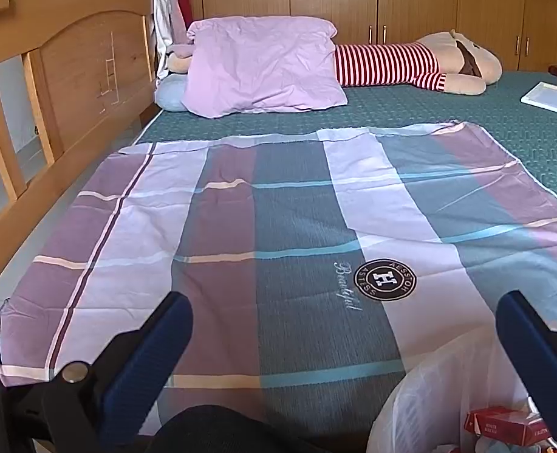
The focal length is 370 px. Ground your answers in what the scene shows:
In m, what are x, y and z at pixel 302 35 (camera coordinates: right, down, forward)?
(0.062, -0.628, 1.121)

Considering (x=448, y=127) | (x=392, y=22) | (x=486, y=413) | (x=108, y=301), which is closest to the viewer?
(x=486, y=413)

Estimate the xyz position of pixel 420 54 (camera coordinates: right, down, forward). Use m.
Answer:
(0.494, -0.616, 1.164)

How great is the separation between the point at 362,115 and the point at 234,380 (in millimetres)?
818

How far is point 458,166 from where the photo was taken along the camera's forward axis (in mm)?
694

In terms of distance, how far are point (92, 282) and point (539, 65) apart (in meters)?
2.039

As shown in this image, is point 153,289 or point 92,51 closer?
point 153,289

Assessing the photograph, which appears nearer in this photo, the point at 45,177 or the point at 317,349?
the point at 317,349

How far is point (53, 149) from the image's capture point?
0.645 metres

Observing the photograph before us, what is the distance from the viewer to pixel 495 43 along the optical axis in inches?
54.74

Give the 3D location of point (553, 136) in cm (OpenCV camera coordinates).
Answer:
(75.0, -23.7, 79.9)

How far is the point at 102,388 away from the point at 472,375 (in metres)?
0.342

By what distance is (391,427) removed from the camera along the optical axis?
260 millimetres

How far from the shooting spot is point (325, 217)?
0.599 metres

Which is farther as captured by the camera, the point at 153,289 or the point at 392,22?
the point at 392,22

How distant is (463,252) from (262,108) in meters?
0.730

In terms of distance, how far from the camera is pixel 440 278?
0.458m

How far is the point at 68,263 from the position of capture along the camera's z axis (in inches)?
21.23

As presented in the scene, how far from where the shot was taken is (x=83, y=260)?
55.0 centimetres

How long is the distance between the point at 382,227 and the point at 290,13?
1.228 meters

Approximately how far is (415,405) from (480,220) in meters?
0.369

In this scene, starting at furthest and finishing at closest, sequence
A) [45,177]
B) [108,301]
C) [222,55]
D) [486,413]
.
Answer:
[222,55] → [45,177] → [108,301] → [486,413]

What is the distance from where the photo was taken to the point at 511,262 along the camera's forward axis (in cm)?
45.4
